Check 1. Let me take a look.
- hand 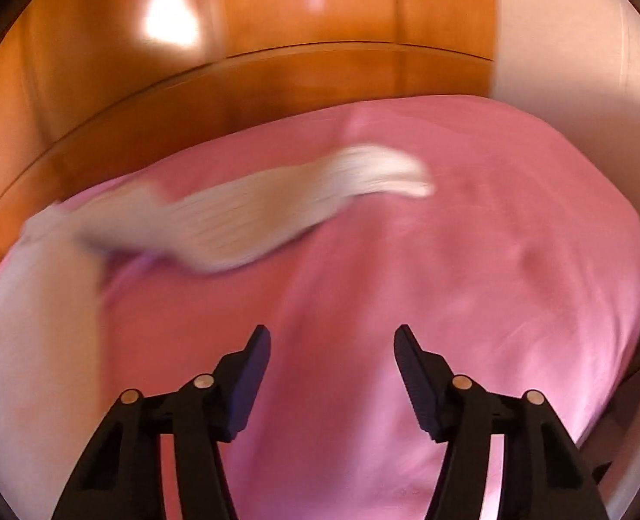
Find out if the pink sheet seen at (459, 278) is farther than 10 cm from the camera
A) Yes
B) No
A
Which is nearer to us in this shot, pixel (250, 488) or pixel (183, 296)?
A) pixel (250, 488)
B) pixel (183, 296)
A
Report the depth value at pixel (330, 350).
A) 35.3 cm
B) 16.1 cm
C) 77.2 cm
B
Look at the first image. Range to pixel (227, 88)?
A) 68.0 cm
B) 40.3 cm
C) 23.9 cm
B
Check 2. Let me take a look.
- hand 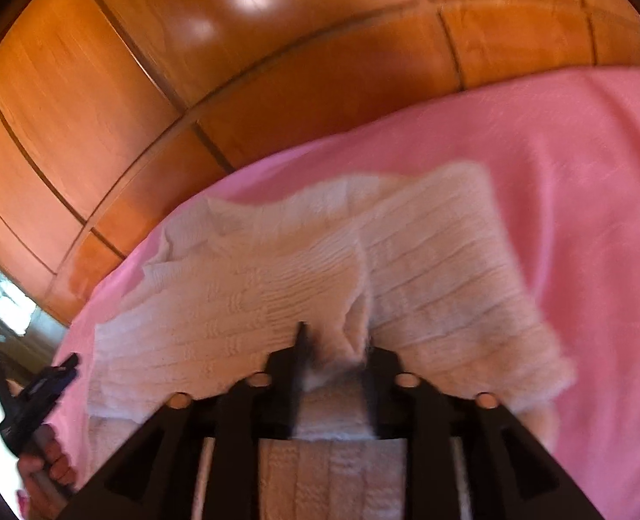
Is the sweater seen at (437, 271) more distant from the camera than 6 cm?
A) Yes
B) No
A
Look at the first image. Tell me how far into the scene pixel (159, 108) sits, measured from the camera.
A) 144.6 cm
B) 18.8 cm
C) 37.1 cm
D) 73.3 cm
C
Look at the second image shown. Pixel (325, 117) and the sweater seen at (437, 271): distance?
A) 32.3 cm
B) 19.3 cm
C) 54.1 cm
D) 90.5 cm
A
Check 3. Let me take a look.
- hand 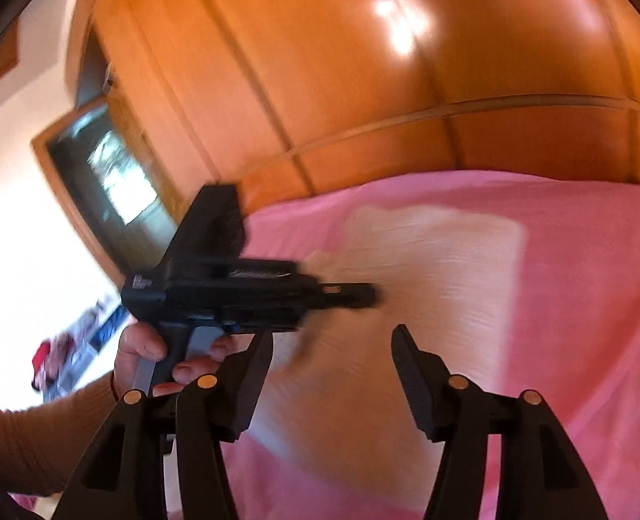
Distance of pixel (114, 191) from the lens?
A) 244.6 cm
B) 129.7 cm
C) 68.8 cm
A
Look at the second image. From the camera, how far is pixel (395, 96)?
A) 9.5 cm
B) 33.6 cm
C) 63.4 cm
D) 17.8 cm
B
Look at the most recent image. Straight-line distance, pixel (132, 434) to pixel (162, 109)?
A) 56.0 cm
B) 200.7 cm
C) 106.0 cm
C
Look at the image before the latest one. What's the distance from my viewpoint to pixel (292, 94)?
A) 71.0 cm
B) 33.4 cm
B
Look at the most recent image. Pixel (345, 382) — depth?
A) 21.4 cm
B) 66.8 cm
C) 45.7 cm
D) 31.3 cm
A
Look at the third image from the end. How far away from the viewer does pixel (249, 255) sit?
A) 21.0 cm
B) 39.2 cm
A
